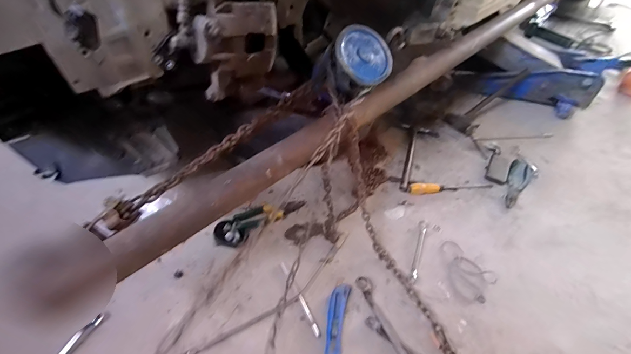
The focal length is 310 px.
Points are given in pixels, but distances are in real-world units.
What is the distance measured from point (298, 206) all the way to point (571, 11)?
7.652ft

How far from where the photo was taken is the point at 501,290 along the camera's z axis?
0.727 metres

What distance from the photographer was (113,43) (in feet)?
1.834

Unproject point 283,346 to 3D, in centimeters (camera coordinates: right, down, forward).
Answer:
(-6.5, 35.1, 64.3)

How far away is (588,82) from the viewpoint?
110.3cm

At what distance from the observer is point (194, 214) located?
482mm

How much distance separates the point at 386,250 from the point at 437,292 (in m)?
0.149

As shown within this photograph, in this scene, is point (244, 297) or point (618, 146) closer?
point (244, 297)

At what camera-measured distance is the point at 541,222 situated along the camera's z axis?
0.872 m

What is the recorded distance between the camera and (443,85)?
1.250 meters

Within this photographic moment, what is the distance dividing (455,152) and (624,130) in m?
0.666

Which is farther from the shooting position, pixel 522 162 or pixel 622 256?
pixel 522 162

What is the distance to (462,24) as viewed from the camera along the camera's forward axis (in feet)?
3.133

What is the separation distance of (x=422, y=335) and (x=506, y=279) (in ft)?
0.840

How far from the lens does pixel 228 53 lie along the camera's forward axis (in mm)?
430

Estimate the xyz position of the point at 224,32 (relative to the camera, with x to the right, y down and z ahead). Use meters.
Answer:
(-0.119, -0.190, 0.407)

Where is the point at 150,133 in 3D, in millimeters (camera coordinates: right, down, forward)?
(-359, -96, 676)

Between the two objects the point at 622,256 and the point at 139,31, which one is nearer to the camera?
the point at 139,31

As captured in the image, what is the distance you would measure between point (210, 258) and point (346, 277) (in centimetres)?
33.4

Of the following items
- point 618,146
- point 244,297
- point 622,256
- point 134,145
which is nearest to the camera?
point 134,145

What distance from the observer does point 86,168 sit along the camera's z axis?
0.570m

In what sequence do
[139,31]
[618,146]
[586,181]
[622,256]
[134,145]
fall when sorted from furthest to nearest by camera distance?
[618,146] > [586,181] > [622,256] > [134,145] > [139,31]

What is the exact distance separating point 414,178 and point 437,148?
0.572 ft
